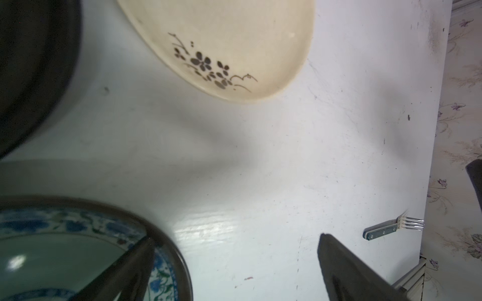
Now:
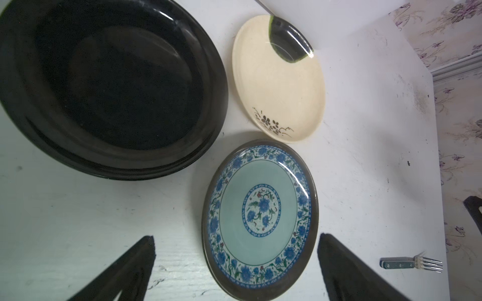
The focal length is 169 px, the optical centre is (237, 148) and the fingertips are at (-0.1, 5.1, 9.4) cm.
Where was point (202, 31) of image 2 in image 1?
out of view
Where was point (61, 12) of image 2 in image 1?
out of view
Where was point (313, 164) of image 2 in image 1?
[291, 132]
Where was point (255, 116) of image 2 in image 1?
[174, 53]
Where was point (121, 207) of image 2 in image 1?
out of view
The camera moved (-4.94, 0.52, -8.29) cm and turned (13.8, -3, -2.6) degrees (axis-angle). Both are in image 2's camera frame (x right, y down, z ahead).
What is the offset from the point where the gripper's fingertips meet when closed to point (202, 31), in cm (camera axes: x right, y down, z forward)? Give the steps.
In image 1: out of view, so can't triangulate
Depth: about 16.3 cm
Right of the camera: about -3.4 cm
Down from the camera: about -10.6 cm
From the fingertips = (right, down, depth) - fingertips = (-3.4, -10.6, 16.3) - (-0.1, 5.1, 9.4) = (-3.3, -15.7, 6.9) cm
Would the fingertips close on that exact spot? no
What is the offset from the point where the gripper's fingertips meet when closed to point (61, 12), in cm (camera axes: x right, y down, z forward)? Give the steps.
In image 1: out of view, so can't triangulate
Depth: about 11.4 cm
Right of the camera: about -11.9 cm
Down from the camera: about -8.6 cm
From the fingertips = (right, down, depth) - fingertips = (-11.9, -8.6, 11.4) - (-0.1, 5.1, 9.4) = (-11.8, -13.7, 2.0) cm
Would the fingertips close on that exact spot? no
